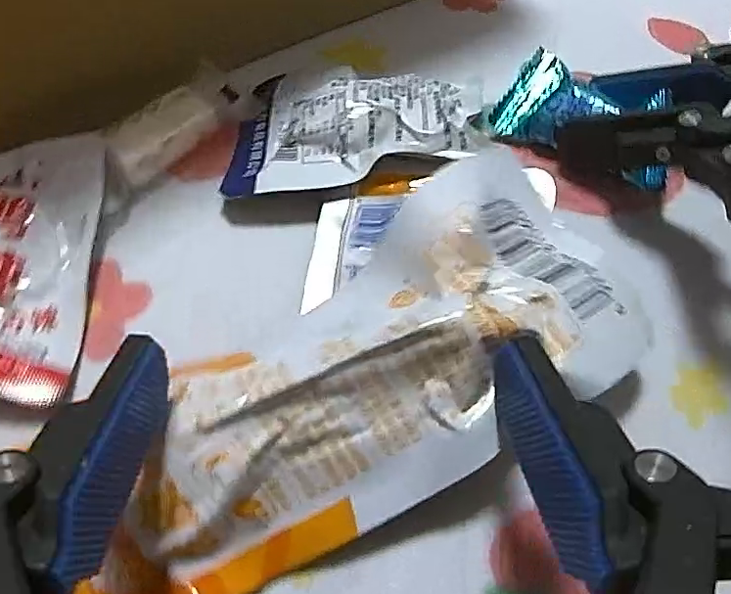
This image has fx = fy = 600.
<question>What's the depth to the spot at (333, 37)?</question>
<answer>The camera is 23.2 cm from the spot at (333, 37).</answer>
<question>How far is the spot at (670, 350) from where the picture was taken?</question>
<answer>It's 15.5 cm away.</answer>
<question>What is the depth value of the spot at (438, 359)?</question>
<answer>It's 13.0 cm away.</answer>
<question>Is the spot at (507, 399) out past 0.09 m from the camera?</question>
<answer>yes</answer>
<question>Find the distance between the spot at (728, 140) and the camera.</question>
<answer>I'd say 13.5 cm.</answer>
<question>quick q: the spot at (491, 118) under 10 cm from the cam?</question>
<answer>no</answer>
